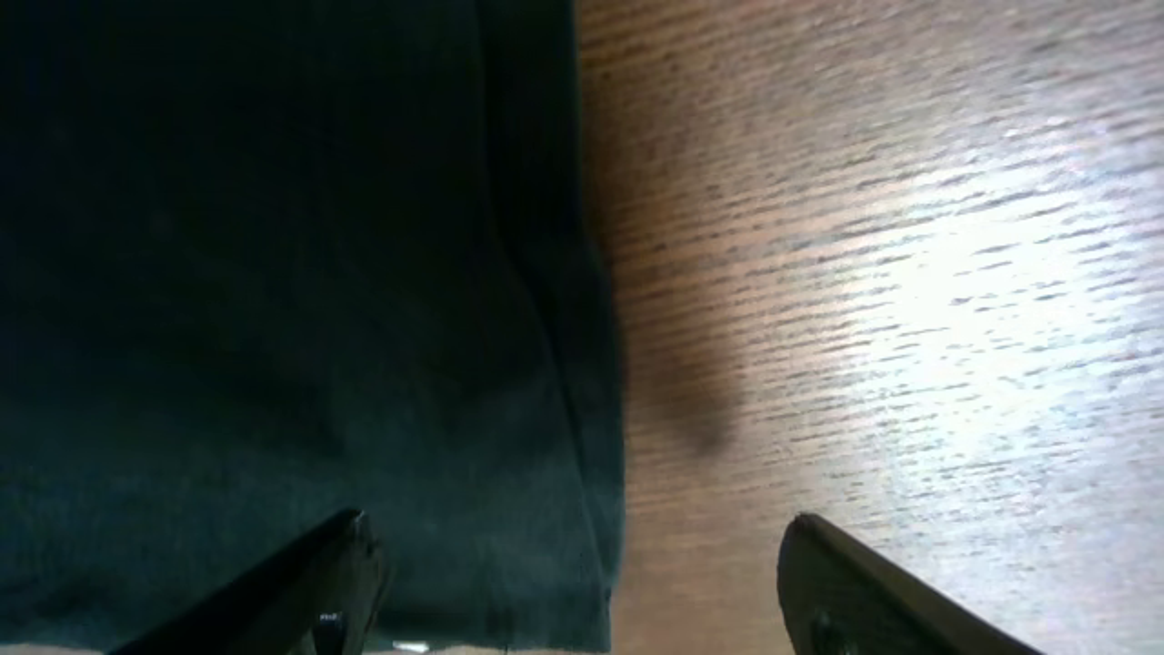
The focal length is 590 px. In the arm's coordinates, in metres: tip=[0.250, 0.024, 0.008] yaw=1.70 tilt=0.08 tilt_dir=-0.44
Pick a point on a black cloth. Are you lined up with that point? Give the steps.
Black cloth: pixel (310, 321)
Going straight down, the gripper lands at: (580, 466)
Error right in the picture ≈ -0.046 m
Error up in the picture ≈ 0.029 m
Picture right, in the arm's axes = (cos(yaw), sin(yaw)) = (cos(1.70), sin(1.70)) = (-0.129, 0.992)
Picture up, in the arm's axes = (-sin(yaw), cos(yaw)) = (-0.992, -0.129)
Move = error right × picture right + error up × picture up = -0.046 × (-0.129, 0.992) + 0.029 × (-0.992, -0.129) = (-0.023, -0.049) m
Goal = tip + move = (0.250, 0.024) + (-0.023, -0.049) = (0.227, -0.025) m
Distance to move = √((-0.023)² + (-0.049)²) = 0.054 m
Lined up (within 0.02 m)? 0.054 ≥ 0.02, so no
